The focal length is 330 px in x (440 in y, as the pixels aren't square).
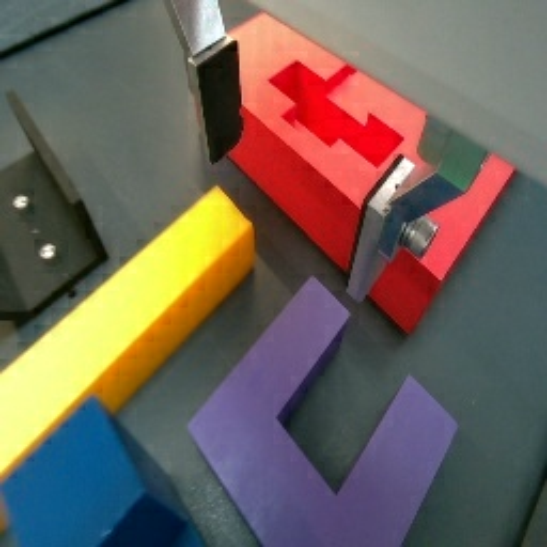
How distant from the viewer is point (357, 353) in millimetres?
219

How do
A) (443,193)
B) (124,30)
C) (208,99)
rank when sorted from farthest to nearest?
1. (124,30)
2. (208,99)
3. (443,193)

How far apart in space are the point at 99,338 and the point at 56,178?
0.094m

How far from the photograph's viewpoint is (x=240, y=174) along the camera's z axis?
0.949ft

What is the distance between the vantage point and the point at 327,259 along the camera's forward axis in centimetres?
25.1

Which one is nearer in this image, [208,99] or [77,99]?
[208,99]

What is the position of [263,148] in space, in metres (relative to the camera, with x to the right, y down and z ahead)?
(-0.003, -0.070, 0.249)

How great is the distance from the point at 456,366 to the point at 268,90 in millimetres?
197

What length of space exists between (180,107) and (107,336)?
0.210 metres

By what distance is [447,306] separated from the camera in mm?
235

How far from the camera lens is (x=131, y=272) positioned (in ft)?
0.654

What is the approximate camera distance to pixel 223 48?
140 mm

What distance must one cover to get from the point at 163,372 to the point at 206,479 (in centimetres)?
5.7

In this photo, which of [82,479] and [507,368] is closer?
[82,479]

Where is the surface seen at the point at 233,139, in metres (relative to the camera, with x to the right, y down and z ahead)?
(-0.017, -0.050, 0.166)

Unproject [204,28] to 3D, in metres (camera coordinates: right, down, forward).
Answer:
(-0.026, -0.074, 0.134)

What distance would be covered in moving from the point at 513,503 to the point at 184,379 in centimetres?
19.5

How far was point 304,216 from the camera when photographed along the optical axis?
0.817 ft

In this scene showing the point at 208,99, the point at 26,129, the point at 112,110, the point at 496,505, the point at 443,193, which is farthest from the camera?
the point at 112,110

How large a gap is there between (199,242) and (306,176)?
7.9cm

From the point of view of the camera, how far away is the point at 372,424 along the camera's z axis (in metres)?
0.199

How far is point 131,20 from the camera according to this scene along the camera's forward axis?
1.321ft

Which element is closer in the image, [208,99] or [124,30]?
[208,99]
